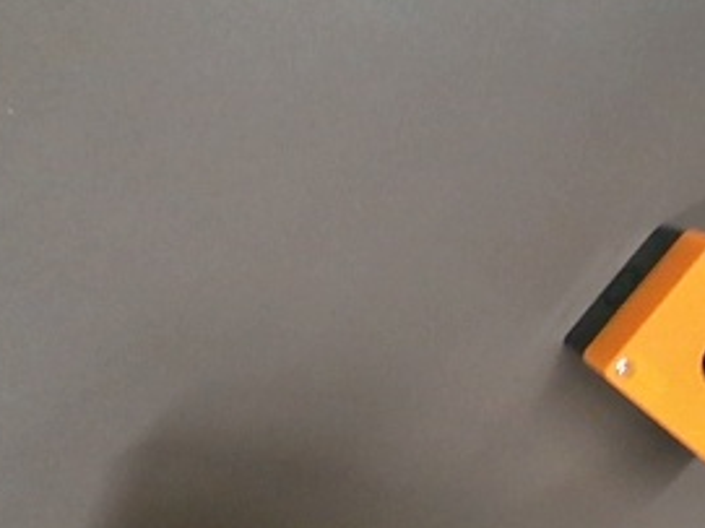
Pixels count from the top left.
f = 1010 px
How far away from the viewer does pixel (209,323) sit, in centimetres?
44.5cm from the camera.

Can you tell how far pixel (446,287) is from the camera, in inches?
That's 17.7in.

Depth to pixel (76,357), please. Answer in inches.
About 17.5in from the camera.

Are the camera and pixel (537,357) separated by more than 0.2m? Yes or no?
Yes.

